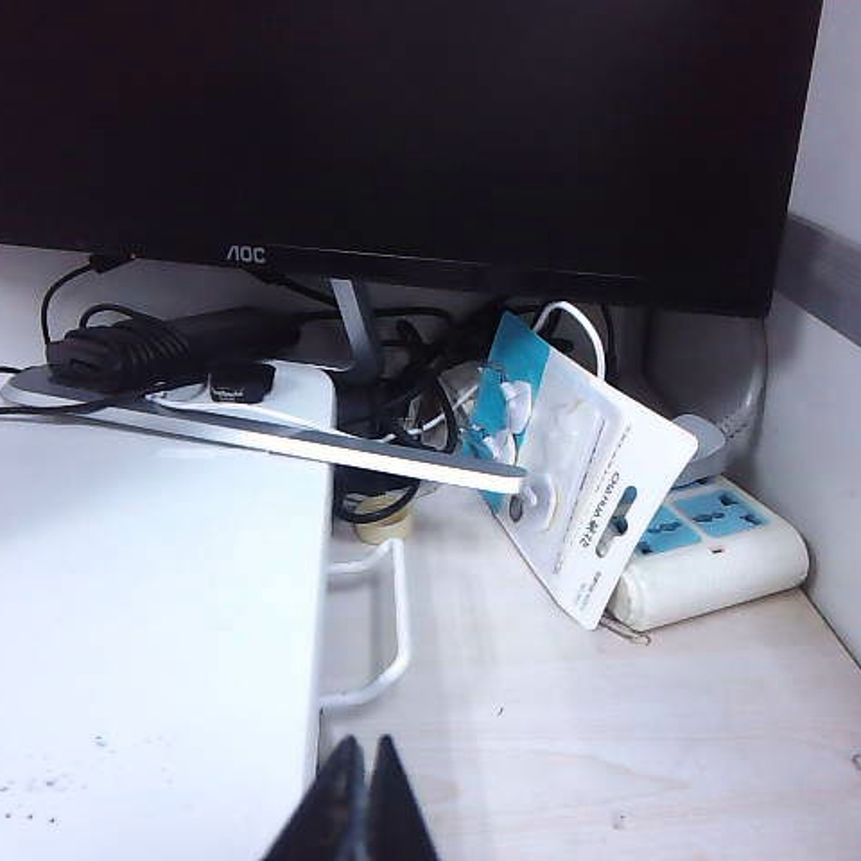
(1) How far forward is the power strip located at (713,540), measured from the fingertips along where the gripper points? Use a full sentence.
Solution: For the fingertips to be even with the power strip located at (713,540), the arm must advance 24.6 cm.
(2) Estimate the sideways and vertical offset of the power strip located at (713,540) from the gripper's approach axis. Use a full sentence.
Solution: In the end effector's frame, pointing the fingers straight at the power strip located at (713,540) calls for a shift of 13.2 cm right and 16.9 cm down.
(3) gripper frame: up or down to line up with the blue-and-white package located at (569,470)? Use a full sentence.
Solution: In gripper coordinates, pointing straight at the blue-and-white package located at (569,470) requires the gripper to move down.
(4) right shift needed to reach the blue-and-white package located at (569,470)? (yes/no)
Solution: yes
